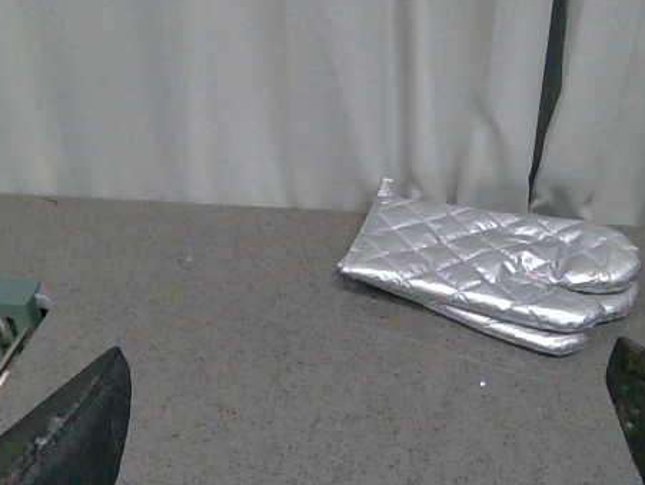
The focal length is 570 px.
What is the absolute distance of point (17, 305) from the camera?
47.6cm

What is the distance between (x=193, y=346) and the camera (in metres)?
0.465

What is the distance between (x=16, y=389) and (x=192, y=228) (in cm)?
24.7

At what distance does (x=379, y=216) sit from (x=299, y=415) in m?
0.241

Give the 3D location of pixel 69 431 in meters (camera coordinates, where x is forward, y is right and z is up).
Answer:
(0.075, -0.034, -0.025)

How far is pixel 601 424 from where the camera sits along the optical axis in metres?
0.420

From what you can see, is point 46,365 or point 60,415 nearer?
point 60,415

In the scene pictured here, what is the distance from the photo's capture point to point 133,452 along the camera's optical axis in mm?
376

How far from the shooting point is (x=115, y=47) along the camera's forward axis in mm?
566

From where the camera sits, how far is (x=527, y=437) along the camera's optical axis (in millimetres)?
407

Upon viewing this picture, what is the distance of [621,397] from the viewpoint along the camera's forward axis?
9.5cm

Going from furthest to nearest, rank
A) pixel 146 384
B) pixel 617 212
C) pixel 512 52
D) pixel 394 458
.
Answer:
pixel 617 212, pixel 512 52, pixel 146 384, pixel 394 458

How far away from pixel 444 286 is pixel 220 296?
19.9 centimetres

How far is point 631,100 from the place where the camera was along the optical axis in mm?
595

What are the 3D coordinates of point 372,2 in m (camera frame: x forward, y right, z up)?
(0.542, 0.047, 0.226)

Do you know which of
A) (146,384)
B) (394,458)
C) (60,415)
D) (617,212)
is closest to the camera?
(60,415)

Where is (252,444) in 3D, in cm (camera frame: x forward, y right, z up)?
(38.7, -4.8, -13.8)

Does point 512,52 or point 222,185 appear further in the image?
point 222,185

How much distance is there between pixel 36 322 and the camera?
492 millimetres

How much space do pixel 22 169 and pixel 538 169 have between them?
1.897 feet

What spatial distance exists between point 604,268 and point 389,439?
0.865ft

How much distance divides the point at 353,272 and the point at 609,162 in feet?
1.080
